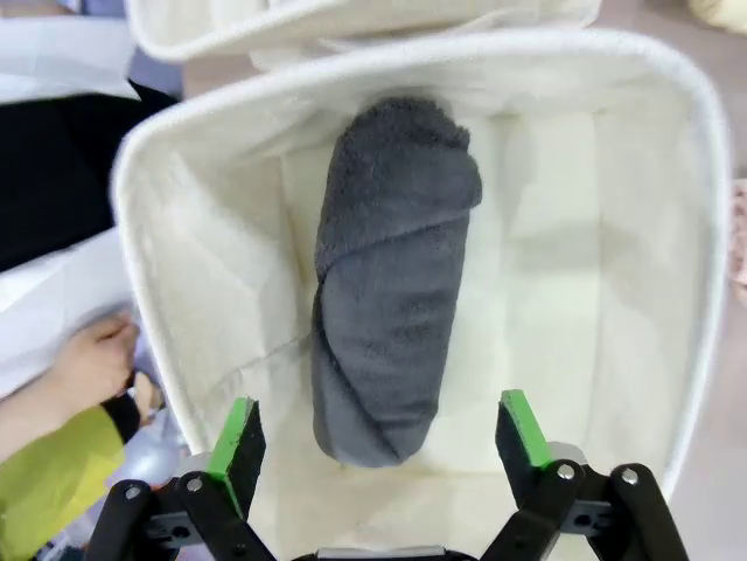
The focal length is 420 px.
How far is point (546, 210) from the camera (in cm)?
23.1
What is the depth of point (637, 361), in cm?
18.6
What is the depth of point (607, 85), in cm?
12.9
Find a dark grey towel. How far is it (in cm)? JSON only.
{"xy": [391, 282], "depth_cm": 19.8}
